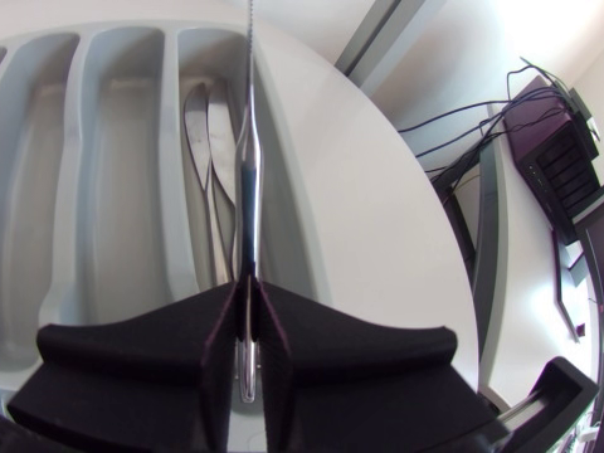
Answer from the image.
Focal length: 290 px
[request] depth check: the spot at pixel (54, 243) vs the spot at pixel (452, 43), which is farther
Answer in a sentence.
[reply] Checking the spot at pixel (54, 243) against the spot at pixel (452, 43), the farther from the camera turns out to be the spot at pixel (452, 43).
[request] Find the real distance, not the image one, between the spot at pixel (385, 267) and the spot at pixel (188, 23). Answer in m. Answer in a sentence.
[reply] The segment joining the spot at pixel (385, 267) and the spot at pixel (188, 23) has a length of 0.251 metres.
[request] For this image, determine the depth of the spot at pixel (213, 256). Answer in m. Tell me briefly.
[reply] The depth of the spot at pixel (213, 256) is 0.163 metres.
[request] Distance from camera: which is greater, the spot at pixel (188, 23) or the spot at pixel (385, 267)? Answer in a sentence.
[reply] Between the spot at pixel (188, 23) and the spot at pixel (385, 267), the more distant from the lens is the spot at pixel (385, 267).
